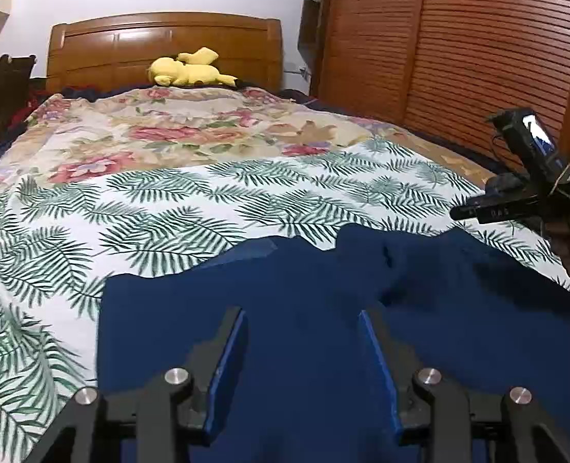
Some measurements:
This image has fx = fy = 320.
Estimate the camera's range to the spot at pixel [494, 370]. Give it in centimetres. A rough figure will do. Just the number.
19

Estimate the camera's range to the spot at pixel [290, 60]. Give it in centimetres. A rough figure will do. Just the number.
196

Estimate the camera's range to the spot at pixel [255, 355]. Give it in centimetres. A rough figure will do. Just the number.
22

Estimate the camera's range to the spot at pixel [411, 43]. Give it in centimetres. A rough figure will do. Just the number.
103

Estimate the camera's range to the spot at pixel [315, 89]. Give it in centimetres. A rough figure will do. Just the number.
171

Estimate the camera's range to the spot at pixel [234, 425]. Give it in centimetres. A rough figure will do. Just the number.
17

